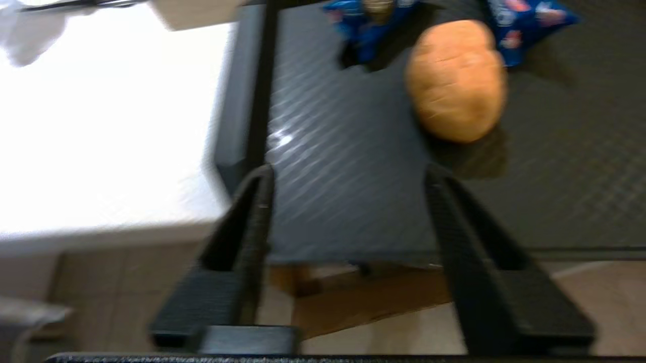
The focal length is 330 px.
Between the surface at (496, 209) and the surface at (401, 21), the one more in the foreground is the surface at (496, 209).
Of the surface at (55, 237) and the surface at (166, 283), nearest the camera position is the surface at (55, 237).
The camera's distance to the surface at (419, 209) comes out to 23.5 centimetres.
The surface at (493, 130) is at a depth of 25.9 centimetres.
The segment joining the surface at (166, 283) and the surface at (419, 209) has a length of 100.8 centimetres.
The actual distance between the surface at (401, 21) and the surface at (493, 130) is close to 14.4 centimetres.
